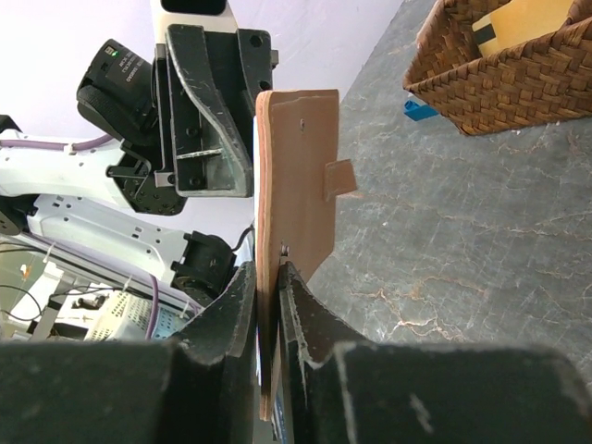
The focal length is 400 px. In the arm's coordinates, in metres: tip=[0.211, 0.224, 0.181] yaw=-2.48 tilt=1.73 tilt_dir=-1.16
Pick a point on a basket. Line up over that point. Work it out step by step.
Basket: at (584, 71)
Going straight down, the gripper lands at: (555, 412)
Error right in the image ≈ 0.135 m
Error up in the image ≈ 0.121 m
Image right, in the arm's axes = (cos(yaw), sin(yaw)) = (cos(-2.48), sin(-2.48)) = (-0.789, -0.614)
Image up, in the arm's axes = (-sin(yaw), cos(yaw)) = (0.614, -0.789)
Move = error right × image right + error up × image up = 0.135 × (-0.789, -0.614) + 0.121 × (0.614, -0.789) = (-0.032, -0.178) m
New position = tip + move = (0.211, 0.224) + (-0.032, -0.178) = (0.179, 0.046) m
Distance to move = √((-0.032)² + (-0.178)²) = 0.181 m
Lined up already (within 0.02 m)? 0.181 ≥ 0.02, so no
